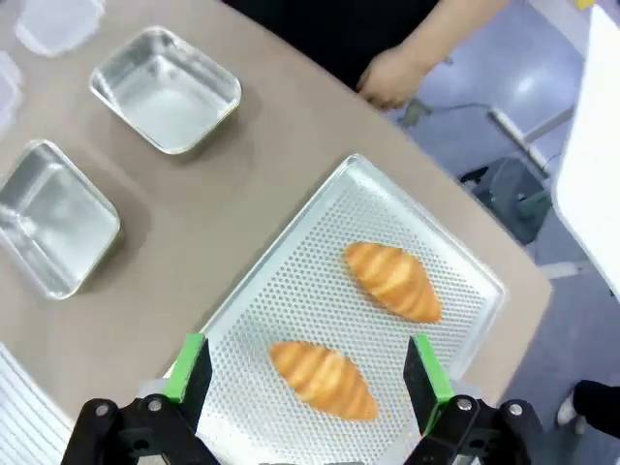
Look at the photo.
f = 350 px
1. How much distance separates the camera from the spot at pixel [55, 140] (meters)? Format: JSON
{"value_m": 0.387}
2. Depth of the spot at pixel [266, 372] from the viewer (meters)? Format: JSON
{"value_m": 0.392}
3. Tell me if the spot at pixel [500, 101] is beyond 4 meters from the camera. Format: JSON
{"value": false}
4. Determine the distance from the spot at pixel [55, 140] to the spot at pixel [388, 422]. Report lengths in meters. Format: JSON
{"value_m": 0.594}
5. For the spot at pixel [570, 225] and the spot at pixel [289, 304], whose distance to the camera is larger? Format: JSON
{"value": "spot at pixel [570, 225]"}
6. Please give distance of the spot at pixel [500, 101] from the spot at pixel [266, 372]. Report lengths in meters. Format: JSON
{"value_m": 1.987}
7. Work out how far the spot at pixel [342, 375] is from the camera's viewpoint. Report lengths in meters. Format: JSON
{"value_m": 0.363}
